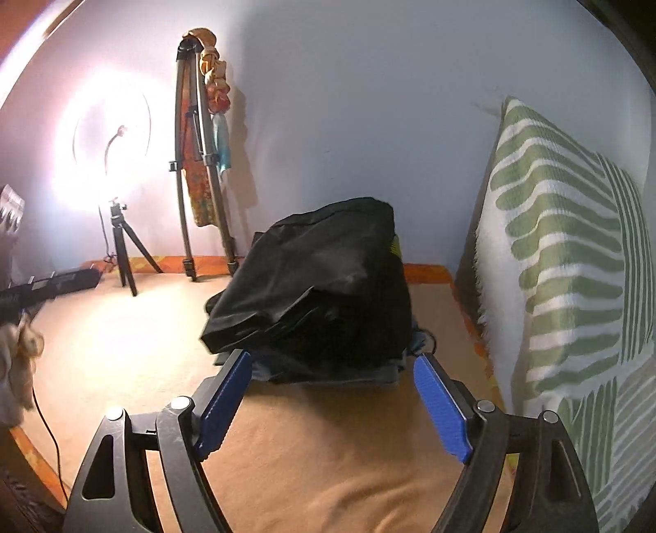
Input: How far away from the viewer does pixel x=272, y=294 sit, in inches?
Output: ~10.5in
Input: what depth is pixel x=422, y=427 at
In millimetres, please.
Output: ~253mm
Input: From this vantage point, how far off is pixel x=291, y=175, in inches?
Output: ~17.8in
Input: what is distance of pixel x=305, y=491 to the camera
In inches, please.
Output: ~7.5in
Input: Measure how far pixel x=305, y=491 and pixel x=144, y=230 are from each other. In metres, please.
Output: ~0.701m
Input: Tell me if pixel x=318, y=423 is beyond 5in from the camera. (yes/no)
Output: yes
